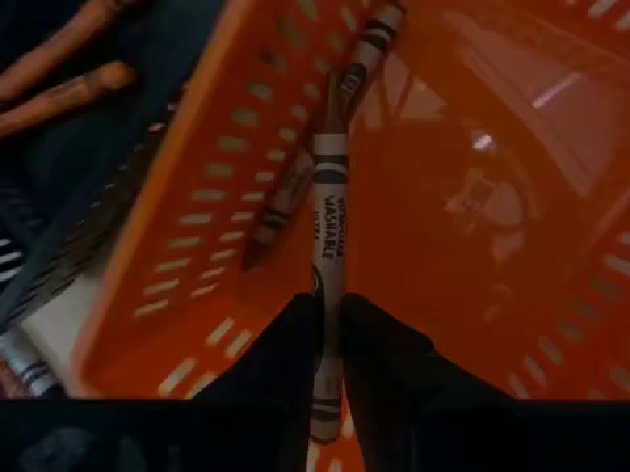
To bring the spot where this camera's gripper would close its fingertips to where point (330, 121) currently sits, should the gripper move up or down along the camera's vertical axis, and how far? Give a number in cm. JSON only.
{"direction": "up", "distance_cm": 4.7}

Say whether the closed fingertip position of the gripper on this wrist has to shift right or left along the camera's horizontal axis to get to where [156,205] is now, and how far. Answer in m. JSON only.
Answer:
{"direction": "left", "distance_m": 0.038}

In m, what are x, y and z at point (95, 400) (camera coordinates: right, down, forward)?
(-0.018, 0.014, 0.034)

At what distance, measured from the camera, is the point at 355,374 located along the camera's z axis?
0.295 ft

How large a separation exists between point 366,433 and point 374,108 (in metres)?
0.090

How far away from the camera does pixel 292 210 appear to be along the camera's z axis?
0.133 m

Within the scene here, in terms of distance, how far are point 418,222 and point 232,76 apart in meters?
0.073

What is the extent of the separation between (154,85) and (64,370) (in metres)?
0.123

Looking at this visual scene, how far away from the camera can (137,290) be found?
99 millimetres

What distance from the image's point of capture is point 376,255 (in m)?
0.136

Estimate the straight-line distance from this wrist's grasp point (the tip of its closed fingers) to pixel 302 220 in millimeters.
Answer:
40

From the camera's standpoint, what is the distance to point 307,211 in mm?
138

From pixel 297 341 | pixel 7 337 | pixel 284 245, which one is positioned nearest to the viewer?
pixel 297 341

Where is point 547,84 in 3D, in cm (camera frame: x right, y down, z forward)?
(6.4, -4.2, 11.9)

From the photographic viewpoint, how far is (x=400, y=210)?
13.2 centimetres

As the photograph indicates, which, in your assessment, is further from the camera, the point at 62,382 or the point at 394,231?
the point at 62,382

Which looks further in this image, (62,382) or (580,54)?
(62,382)

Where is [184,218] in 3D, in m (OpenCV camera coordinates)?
(-0.031, -0.004, 0.098)

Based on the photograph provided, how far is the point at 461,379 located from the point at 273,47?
0.073 m

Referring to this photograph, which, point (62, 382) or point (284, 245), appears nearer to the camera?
point (284, 245)

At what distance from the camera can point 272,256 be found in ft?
0.466

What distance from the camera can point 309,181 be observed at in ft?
0.436

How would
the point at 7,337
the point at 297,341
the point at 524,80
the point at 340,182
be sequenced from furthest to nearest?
the point at 7,337 → the point at 524,80 → the point at 340,182 → the point at 297,341

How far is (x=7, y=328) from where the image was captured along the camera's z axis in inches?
4.71

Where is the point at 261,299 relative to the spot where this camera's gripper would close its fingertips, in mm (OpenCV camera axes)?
(-24, 2, 36)

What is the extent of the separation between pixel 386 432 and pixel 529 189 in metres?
0.086

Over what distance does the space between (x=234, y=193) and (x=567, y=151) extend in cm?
9.3
